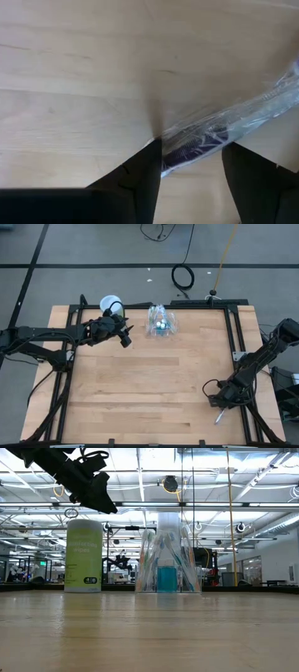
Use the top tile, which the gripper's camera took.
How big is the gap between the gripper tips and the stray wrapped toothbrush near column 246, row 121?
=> 3.2 centimeters
